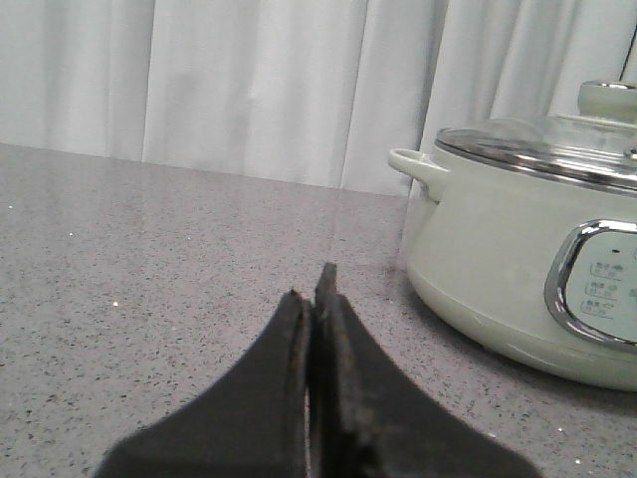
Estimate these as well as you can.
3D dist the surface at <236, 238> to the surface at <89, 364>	0.242 m
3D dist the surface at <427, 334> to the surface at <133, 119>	0.586 m
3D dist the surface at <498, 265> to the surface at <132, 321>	0.239 m
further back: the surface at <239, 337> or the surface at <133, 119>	the surface at <133, 119>
